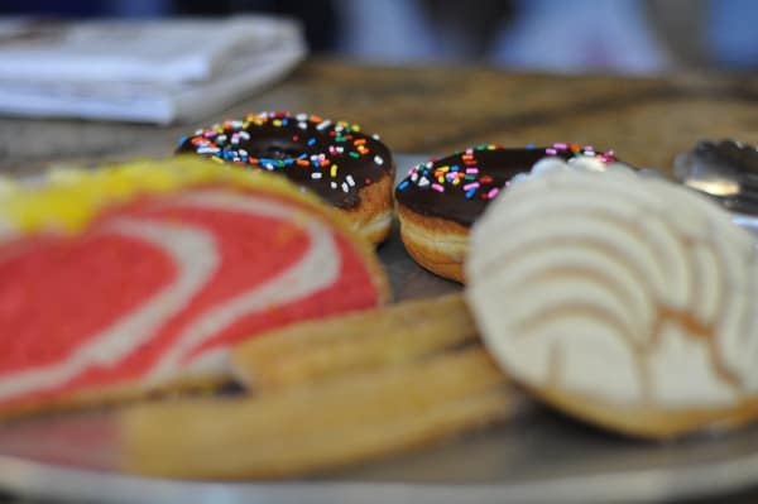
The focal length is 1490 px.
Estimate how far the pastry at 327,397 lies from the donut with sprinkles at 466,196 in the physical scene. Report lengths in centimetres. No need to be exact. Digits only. 15
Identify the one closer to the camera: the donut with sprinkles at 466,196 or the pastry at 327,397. pastry
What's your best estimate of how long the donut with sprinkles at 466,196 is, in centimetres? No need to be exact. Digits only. 9
